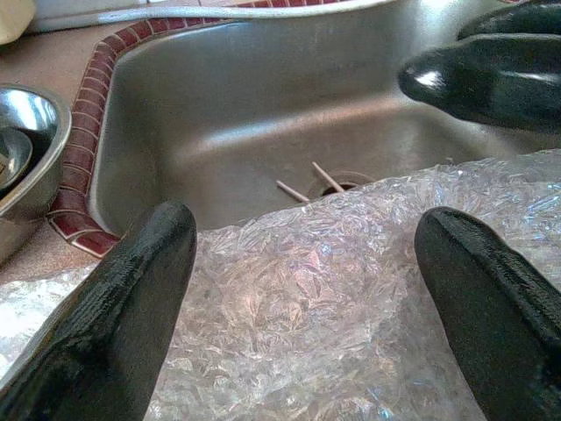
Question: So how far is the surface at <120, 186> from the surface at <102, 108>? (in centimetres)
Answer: 6.4

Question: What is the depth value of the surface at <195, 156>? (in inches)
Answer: 16.3

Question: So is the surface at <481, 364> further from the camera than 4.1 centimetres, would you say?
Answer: Yes.

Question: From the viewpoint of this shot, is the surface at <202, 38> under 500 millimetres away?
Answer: Yes.

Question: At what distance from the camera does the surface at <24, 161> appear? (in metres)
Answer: 0.153

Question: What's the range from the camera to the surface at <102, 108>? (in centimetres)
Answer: 25.0

